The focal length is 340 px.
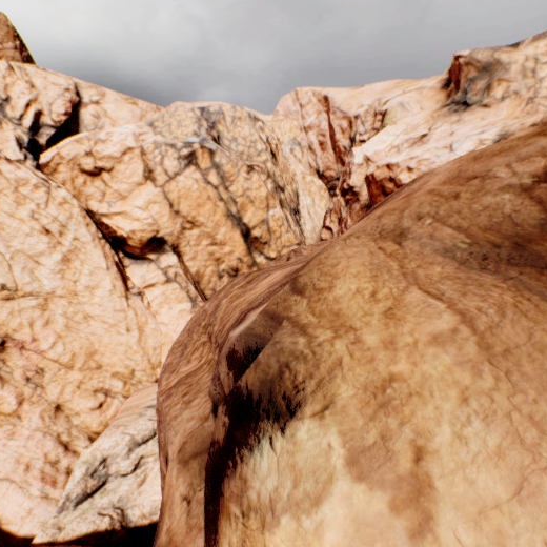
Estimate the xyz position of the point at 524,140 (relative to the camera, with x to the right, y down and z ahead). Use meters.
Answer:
(3.35, -1.76, 4.44)

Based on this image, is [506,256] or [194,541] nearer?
[506,256]

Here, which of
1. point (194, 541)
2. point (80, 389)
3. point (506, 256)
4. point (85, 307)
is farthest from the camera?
point (85, 307)

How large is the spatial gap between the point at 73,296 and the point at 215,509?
76.5 ft

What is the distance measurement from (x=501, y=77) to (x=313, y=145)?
884 inches

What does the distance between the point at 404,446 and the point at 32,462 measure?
2023 centimetres

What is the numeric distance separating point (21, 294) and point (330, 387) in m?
23.3

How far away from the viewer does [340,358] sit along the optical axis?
2.21 m

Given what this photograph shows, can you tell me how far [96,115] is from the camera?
98.1ft

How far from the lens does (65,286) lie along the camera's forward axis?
2204 centimetres

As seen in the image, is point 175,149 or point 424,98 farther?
point 424,98

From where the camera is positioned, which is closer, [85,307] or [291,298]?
[291,298]

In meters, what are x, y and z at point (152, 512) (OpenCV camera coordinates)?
(-5.83, 11.55, 15.83)

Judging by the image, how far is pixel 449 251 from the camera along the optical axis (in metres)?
3.44

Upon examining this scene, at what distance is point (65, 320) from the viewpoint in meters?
21.0

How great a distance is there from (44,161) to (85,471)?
21145mm

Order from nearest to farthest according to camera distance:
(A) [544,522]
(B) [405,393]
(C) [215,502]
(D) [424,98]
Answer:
(A) [544,522], (B) [405,393], (C) [215,502], (D) [424,98]

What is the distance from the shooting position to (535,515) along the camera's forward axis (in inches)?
52.7

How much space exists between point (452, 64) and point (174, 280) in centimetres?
3317

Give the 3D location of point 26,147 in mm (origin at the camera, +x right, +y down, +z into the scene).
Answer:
(-17122, -8673, 25018)

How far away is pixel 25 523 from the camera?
14.0 meters

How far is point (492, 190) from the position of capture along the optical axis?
4.01 m

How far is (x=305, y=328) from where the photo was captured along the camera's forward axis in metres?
2.64
